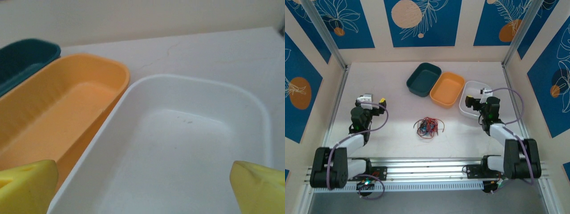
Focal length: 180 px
Q1. What's the distance from my viewpoint to the orange plastic tray located at <58, 112> in centimetres? Tell me briefly.
A1. Close to 30.9 centimeters.

Q2. Checking: how far is the spot at <125, 87> from my camera right now in centimetres? Tell me briefly.
A2. Somewhere near 23.6 centimeters.

Q3. Has the spot at <164, 95> got more than 56 centimeters of space between it and the camera? (Y/N)
A3. N

